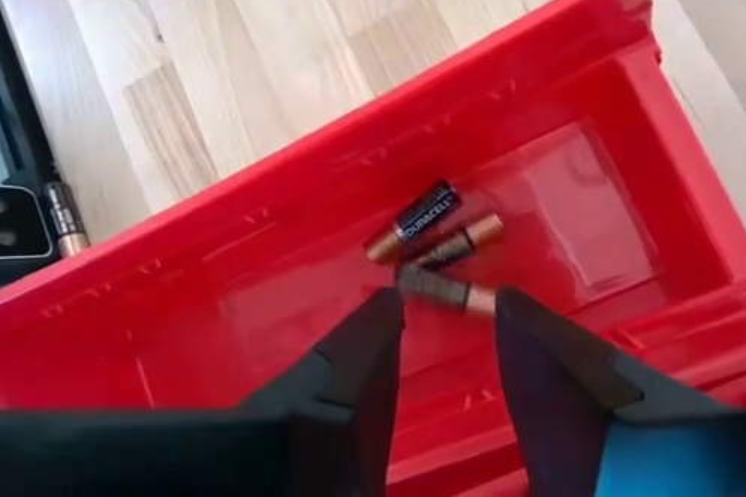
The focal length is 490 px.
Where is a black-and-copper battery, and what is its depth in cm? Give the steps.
Location: (439, 202)
Edges: (368, 257), (454, 190)
Span in the image = √((454 - 368)² + (257 - 190)²) = 109 px
Real span ≈ 5.1 cm
Depth = focal length · real span / span in the image = 490 · 5.1 / 109 = 22.9 cm
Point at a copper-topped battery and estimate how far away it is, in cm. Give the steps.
Location: (462, 241)
Edges: (419, 265), (501, 221)
Span in the image = √((501 - 419)² + (265 - 221)²) = 93 px
Real span ≈ 4.2 cm
Depth = focal length · real span / span in the image = 490 · 4.2 / 93 = 22.1 cm
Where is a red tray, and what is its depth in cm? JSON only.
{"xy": [162, 322], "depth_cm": 25.6}
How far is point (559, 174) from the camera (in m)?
0.220
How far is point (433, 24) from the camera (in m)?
0.239
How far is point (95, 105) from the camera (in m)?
0.281
